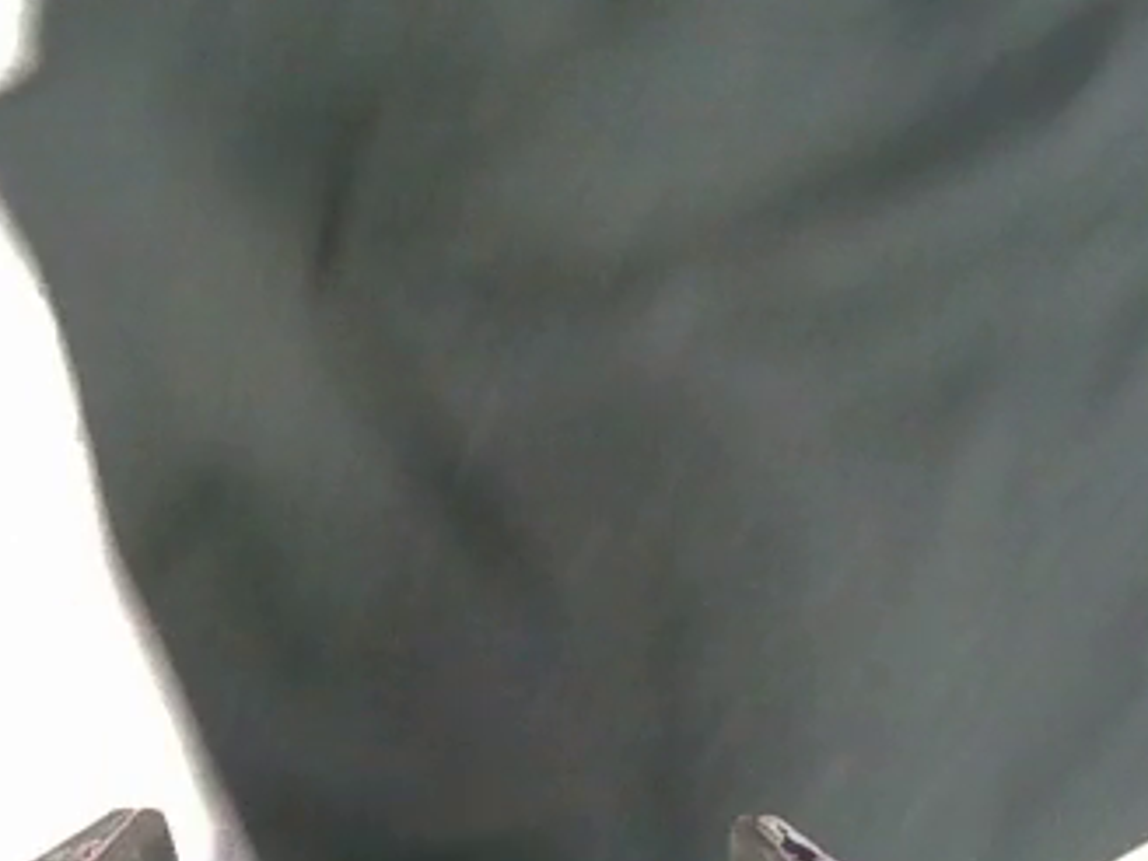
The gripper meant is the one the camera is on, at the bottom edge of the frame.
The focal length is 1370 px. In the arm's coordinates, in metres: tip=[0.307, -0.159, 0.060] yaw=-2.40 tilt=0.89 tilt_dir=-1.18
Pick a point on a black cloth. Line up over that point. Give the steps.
Black cloth: at (824, 299)
Going straight down, the gripper lands at: (328, 781)
Error right in the picture ~ 0.083 m
Error up in the picture ~ 0.074 m
Picture right, in the arm's axes = (cos(yaw), sin(yaw)) = (cos(-2.40), sin(-2.40)) = (-0.737, -0.675)
Picture up, in the arm's axes = (-sin(yaw), cos(yaw)) = (0.675, -0.737)
Move = error right * picture right + error up * picture up = 0.083 * (-0.737, -0.675) + 0.074 * (0.675, -0.737) = (-0.011, -0.111) m
Target = tip + move = (0.307, -0.159) + (-0.011, -0.111) = (0.296, -0.270) m
Length of the move = sqrt((-0.011)**2 + (-0.111)**2) = 0.112 m
Lined up already (within 0.02 m)? 0.112 >= 0.02, so no
